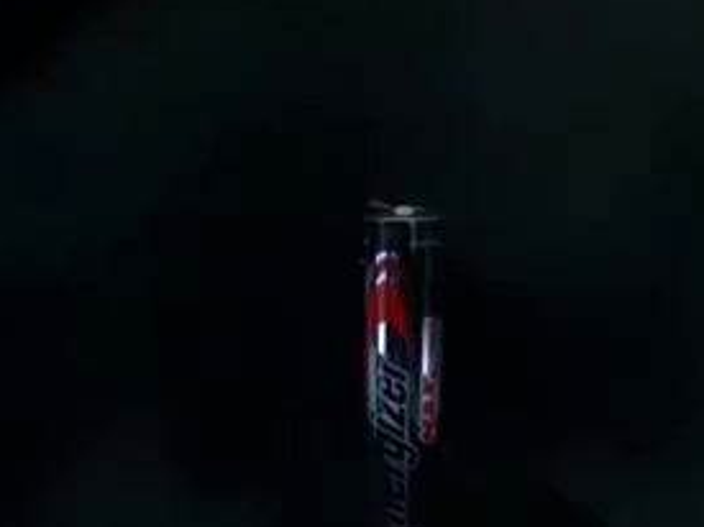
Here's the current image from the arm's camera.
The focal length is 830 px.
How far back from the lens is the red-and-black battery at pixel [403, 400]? 10 cm
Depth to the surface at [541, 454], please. 10 cm
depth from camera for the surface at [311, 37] 9 cm
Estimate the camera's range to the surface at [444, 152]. 9 cm
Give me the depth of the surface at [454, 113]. 9 cm
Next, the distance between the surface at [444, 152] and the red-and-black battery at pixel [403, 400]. 3 cm
